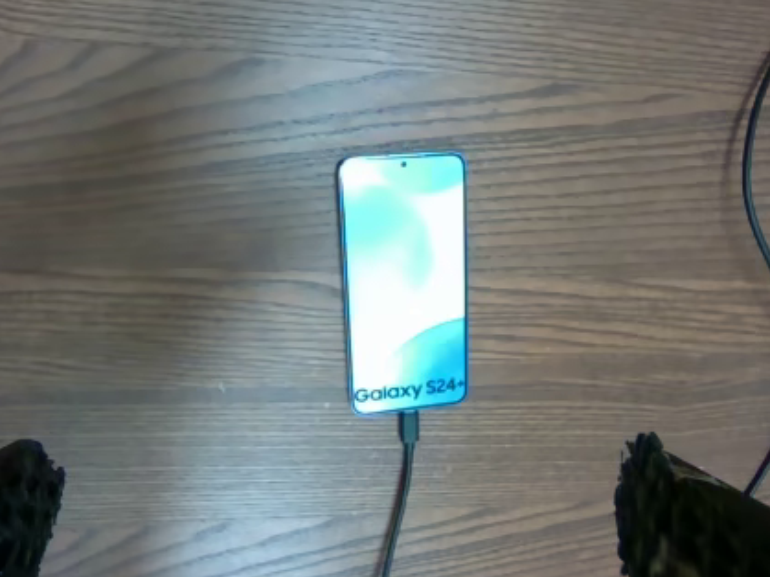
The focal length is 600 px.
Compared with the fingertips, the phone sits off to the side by 35 millimeters right.
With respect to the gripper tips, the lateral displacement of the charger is 37 millimeters right.
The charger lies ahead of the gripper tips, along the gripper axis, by 220 millimeters.
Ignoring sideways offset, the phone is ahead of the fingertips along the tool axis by 245 millimeters.
